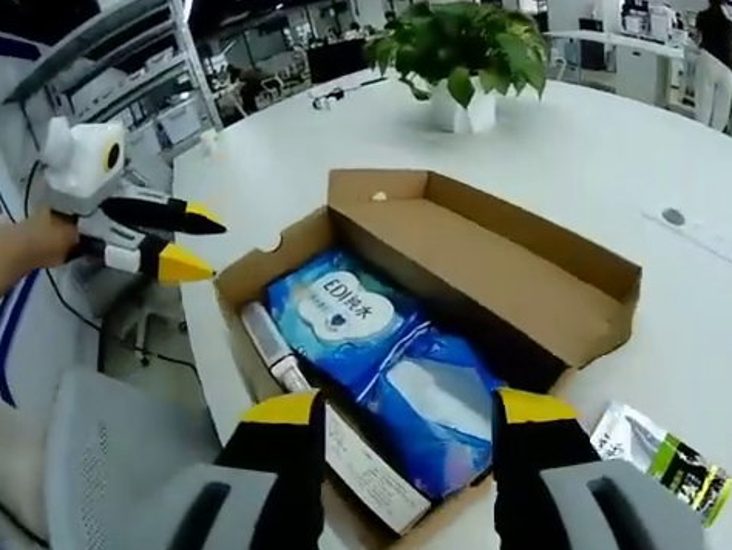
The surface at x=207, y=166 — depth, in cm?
96.8 cm.
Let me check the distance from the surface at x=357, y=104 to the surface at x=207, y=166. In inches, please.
21.6 in.
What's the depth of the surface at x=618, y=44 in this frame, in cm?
158.9 cm.
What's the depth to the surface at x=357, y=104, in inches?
38.7 in.
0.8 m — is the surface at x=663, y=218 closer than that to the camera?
Yes.
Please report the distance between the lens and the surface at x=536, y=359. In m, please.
0.179 m.
